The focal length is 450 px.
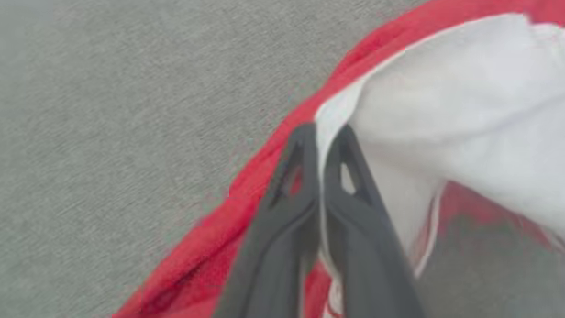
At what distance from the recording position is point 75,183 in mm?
266

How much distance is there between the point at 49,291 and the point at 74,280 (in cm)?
1.4

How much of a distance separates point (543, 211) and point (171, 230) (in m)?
0.180

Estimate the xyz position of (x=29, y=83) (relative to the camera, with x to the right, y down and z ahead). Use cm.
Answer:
(-16.3, -5.0, 30.7)

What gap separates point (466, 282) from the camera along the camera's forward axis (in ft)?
0.667

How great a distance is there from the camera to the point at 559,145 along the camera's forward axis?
0.109 m

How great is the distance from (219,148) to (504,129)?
0.556 ft

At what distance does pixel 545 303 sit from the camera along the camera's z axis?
19.6 cm

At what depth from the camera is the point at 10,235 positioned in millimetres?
264

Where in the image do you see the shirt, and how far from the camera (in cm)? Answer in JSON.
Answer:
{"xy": [522, 136], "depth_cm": 10.9}

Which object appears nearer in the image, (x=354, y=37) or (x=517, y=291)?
(x=517, y=291)

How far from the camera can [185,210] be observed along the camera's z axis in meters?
0.243

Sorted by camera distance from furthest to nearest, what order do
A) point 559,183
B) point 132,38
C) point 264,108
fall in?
point 132,38 → point 264,108 → point 559,183

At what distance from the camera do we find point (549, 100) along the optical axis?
0.108 meters

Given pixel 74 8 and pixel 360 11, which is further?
pixel 74 8

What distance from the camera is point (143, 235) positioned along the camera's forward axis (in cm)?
24.4

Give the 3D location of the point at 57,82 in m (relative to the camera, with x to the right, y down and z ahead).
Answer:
(-0.143, -0.049, 0.301)

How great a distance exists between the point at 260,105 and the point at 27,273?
0.478 feet
